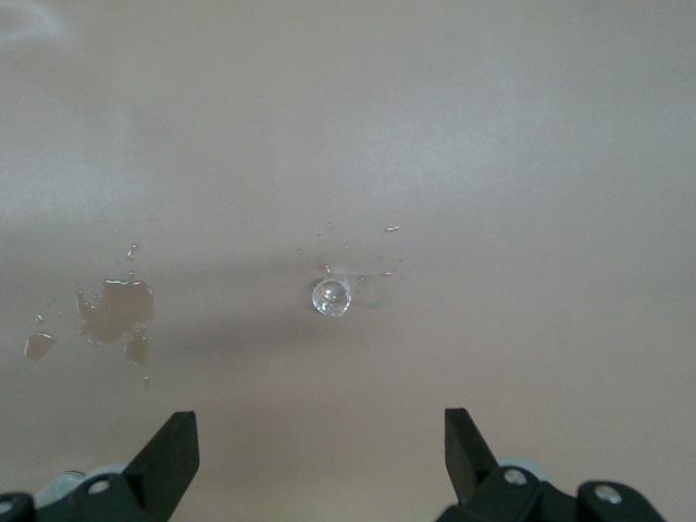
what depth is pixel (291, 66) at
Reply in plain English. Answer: The distance between the lens and pixel (291, 66) is 0.583 m.
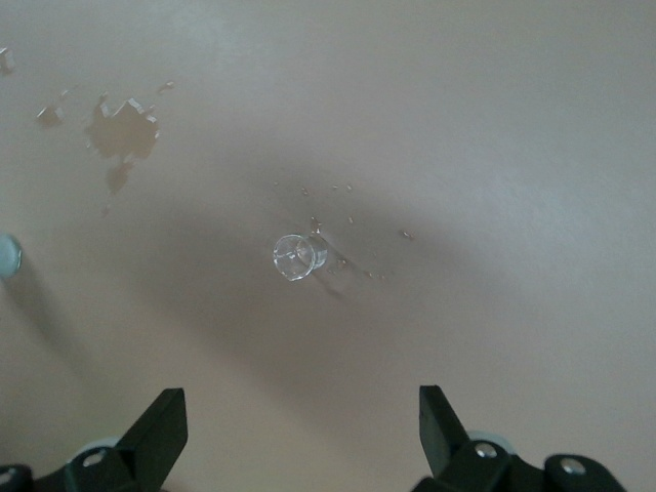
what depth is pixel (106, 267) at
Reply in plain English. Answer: The distance between the lens and pixel (106, 267) is 0.606 m.
